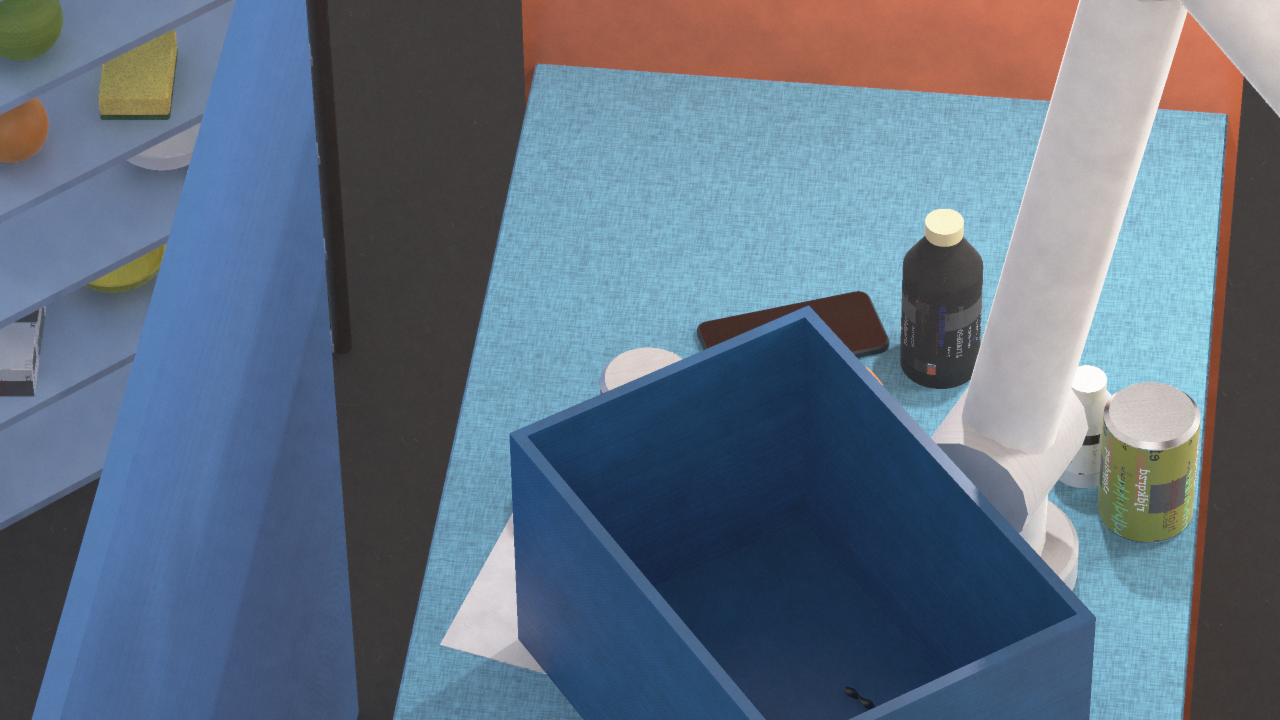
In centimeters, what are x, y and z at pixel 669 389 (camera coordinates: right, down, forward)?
(2.2, 2.2, 399.1)

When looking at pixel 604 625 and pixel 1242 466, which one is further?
pixel 1242 466

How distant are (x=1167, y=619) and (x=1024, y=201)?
16.86 inches

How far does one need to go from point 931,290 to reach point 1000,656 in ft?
1.691

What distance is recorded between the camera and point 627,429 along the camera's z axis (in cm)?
399.4

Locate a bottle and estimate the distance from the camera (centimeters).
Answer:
(941,304), 422.0 centimeters

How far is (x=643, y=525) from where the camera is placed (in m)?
4.073

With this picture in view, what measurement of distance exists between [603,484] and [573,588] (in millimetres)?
108

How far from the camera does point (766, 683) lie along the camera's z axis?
13.287 ft

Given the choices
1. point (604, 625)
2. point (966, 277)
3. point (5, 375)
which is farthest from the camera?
point (5, 375)

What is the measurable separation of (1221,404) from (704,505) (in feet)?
4.953

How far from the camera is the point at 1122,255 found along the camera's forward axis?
14.419 feet

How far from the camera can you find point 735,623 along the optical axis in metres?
4.095

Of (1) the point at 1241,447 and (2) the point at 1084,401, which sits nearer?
(2) the point at 1084,401

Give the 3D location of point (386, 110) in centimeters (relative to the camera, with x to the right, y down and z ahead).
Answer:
(-27.7, -27.2, 585.4)

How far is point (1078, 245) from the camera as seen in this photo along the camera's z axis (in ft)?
12.531

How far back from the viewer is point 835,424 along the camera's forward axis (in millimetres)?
4049

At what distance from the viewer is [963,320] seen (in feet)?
13.904
